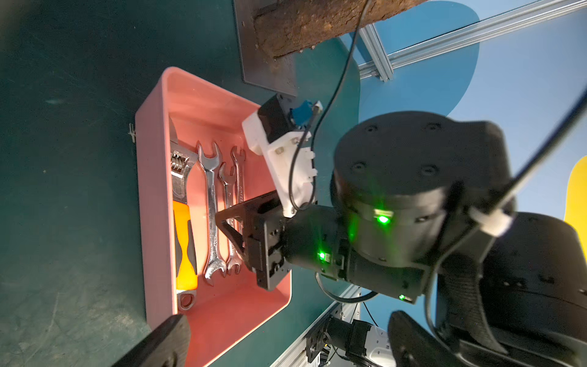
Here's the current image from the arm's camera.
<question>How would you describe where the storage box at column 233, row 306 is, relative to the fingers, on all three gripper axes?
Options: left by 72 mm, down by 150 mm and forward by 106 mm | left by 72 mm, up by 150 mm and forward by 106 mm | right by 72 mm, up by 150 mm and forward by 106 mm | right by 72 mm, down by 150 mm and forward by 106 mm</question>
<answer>left by 72 mm, down by 150 mm and forward by 106 mm</answer>
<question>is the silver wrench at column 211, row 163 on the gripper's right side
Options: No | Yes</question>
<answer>No</answer>
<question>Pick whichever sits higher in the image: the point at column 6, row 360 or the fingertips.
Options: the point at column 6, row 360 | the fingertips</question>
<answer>the fingertips</answer>
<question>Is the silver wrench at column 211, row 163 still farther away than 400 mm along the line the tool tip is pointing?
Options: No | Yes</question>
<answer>No</answer>
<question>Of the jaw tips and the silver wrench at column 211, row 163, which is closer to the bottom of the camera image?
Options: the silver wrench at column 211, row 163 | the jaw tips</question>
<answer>the jaw tips</answer>
